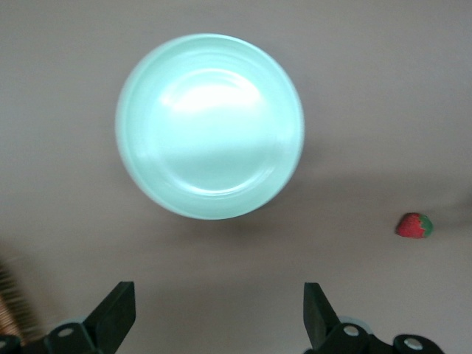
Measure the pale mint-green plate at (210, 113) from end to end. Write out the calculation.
Real size ≈ 20.0 cm
Endpoints: (116, 126), (303, 126)
Apparent size = 303 - 116 = 187 px
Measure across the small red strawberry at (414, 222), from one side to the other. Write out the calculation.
Real size ≈ 3.0 cm
Endpoints: (414, 213), (414, 237)
Apparent size = 237 - 213 = 24 px
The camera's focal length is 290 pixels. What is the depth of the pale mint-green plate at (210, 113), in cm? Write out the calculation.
Distance = focal length * real size / apparent size = 290 * 20.0 / 187 = 31.0 cm
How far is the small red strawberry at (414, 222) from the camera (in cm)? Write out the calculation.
Distance = focal length * real size / apparent size = 290 * 3.0 / 24 = 36.2 cm
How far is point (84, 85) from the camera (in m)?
0.316
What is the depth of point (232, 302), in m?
0.381
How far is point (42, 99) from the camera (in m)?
0.317
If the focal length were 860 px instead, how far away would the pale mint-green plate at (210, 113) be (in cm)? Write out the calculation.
Distance = focal length * real size / apparent size = 860 * 20.0 / 187 = 92.0 cm
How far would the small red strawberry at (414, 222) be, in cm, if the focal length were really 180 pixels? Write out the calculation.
Distance = focal length * real size / apparent size = 180 * 3.0 / 24 = 22.5 cm
